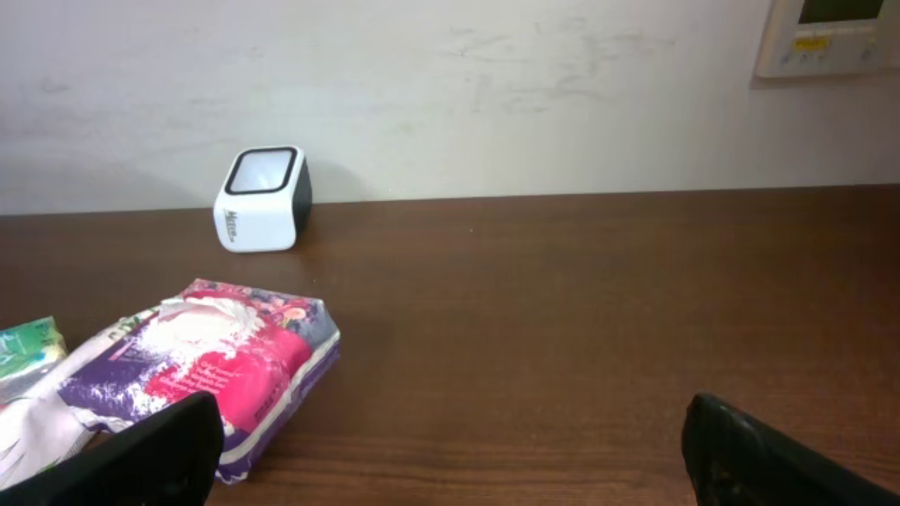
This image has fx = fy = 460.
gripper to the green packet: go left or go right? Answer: I'm going with left.
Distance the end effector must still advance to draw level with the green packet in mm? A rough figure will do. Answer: Still 193 mm.
